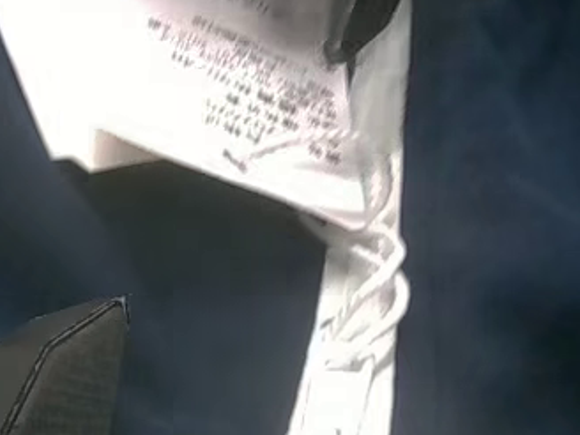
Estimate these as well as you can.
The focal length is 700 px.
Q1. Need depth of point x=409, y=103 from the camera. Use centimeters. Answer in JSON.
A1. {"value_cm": 13.1}

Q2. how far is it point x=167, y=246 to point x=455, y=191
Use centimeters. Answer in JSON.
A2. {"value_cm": 4.9}

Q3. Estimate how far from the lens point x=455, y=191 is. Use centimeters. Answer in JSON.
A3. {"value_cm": 11.9}

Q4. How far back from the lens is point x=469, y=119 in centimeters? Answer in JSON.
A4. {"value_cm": 12.8}

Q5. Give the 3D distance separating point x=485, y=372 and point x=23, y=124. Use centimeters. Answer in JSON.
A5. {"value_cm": 8.7}

